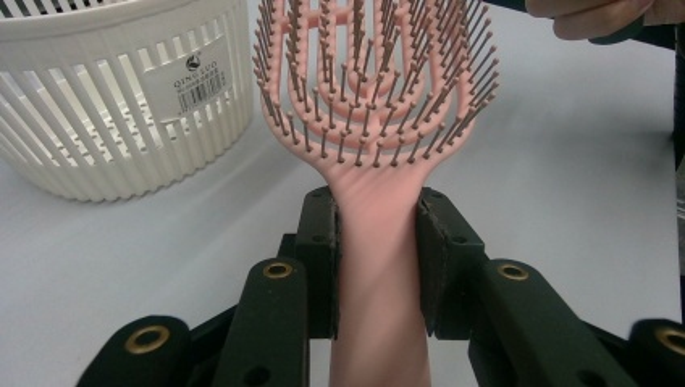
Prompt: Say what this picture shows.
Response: A black gripper holds a pink hairbrush by its handle above a pale surface, with a white slatted basket nearby.

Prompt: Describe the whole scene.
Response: A pink hairbrush with an open, looped head and thin bristles is held between the black jaws of a gripper. A white slatted plastic basket with a barcode label stands at the upper left on a plain, light grey surface. Part of a person's hand is visible at the upper right.

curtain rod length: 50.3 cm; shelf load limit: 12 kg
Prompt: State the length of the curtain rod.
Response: The curtain rod is 50.3 cm long.

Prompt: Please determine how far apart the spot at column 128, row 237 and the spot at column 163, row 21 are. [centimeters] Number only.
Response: 11.1

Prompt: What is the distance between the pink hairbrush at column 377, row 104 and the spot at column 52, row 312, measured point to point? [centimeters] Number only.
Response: 17.3

